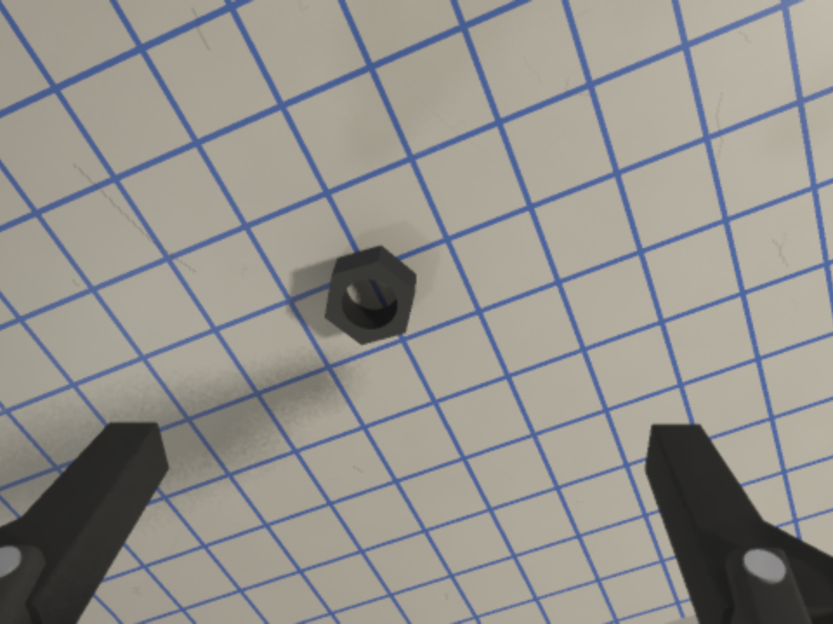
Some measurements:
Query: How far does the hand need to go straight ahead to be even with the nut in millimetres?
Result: 55 mm
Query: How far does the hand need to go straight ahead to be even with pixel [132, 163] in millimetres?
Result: 58 mm
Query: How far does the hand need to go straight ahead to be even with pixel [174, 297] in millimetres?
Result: 59 mm
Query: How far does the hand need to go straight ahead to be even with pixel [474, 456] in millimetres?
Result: 62 mm
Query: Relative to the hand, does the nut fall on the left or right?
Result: left
